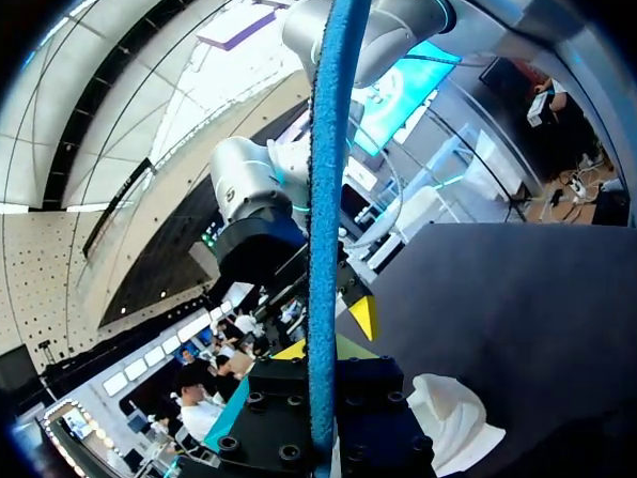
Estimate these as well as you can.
**Question:** Who's closer to the camera, the point at <171, 198> or the point at <205, 82>?
A. the point at <205, 82>
B. the point at <171, 198>
**Answer:** A

**Question:** depth from camera for the point at <274, 348>
A. 0.8 ft
B. 0.4 ft
**Answer:** A

**Question:** Given the point at <464, 183> and the point at <136, 220>, return the one closer to the camera.
A. the point at <136, 220>
B. the point at <464, 183>
**Answer:** B

